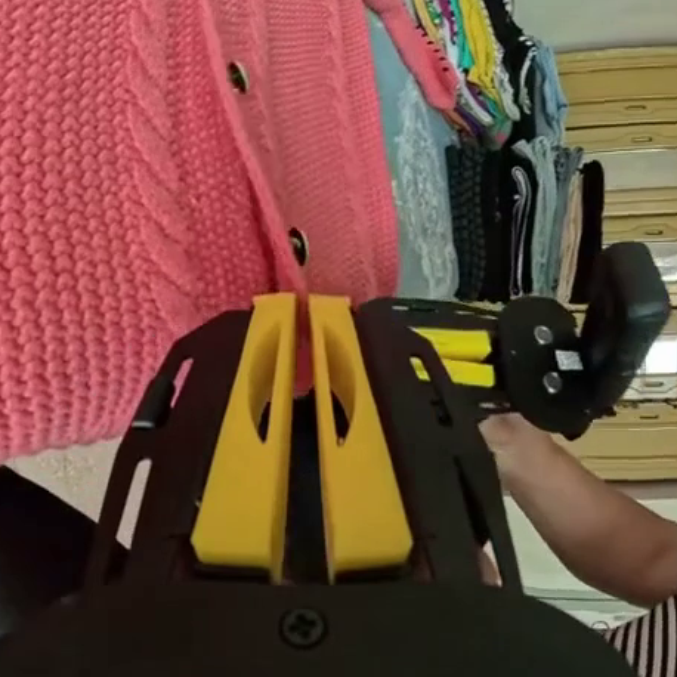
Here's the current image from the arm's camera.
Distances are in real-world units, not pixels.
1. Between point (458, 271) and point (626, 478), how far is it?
151.5 cm
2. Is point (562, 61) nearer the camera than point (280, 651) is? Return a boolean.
false
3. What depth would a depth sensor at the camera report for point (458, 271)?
102.4 cm
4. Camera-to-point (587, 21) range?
121.9 cm
